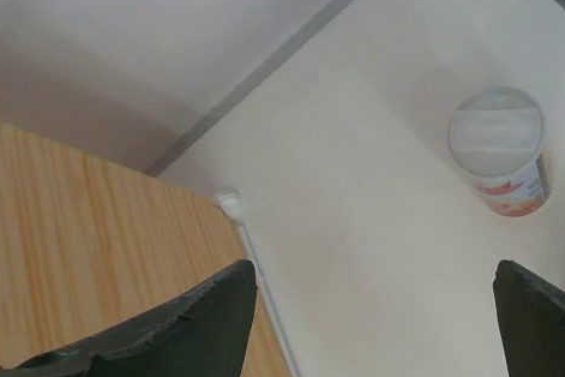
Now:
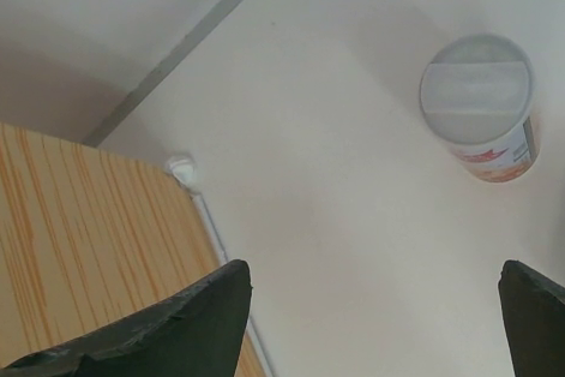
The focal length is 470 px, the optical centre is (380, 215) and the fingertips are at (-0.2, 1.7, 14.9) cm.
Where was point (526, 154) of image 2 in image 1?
[539, 189]
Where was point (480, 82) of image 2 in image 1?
[499, 125]
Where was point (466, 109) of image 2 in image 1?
[488, 147]
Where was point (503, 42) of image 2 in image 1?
[519, 93]
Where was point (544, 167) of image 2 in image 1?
[556, 204]
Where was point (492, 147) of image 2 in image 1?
[510, 179]
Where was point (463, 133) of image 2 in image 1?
[485, 168]
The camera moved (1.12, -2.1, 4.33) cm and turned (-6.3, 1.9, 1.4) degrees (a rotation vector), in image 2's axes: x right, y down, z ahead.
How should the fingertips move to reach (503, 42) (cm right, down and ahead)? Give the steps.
In image 1: (519, 93)
Lens distortion: small
Without the rotation = (519, 93) rotated by (6.3, -1.9, -1.4) degrees = (503, 34)
Parallax in y = 34 - 42 = -8 px, too small to triangulate
Depth ~ 26.0 cm
Right of the camera = (x - centre x) * depth / focal length = (503 - 380) * 26.0 / 470 = 6.8 cm
Down from the camera = (y - centre y) * depth / focal length = (42 - 215) * 26.0 / 470 = -9.6 cm
Offset = (right, down, depth) - fingertips = (6.8, -9.6, 26.0) - (-0.2, 1.7, 14.9) = (7.0, -11.3, 11.1) cm
If I closed now, would that point be between the fingertips? no
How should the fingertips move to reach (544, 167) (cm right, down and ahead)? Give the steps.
In image 1: (556, 204)
Lens distortion: small
Without the rotation = (556, 204) rotated by (6.3, -1.9, -1.4) degrees = (539, 148)
Parallax in y = 148 - 167 = -19 px
Pixels from centre = 148 - 215 = -67 px
Depth = (focal length * move down - pixels from centre * move ahead) / parallax = (470 * (-2.1) - (-67) * 4.33) / (-19) = (-987 - (-290.11)) / (-19) = -696.89 / (-19) = 36.7 cm
Right of the camera = (x - centre x) * depth / focal length = (544 - 380) * 36.7 / 470 = 12.8 cm
Down from the camera = (y - centre y) * depth / focal length = (167 - 215) * 36.7 / 470 = -3.7 cm
Offset = (right, down, depth) - fingertips = (12.8, -3.7, 36.7) - (-0.2, 1.7, 14.9) = (13.0, -5.4, 21.8) cm
If I closed now, would that point be between the fingertips? no
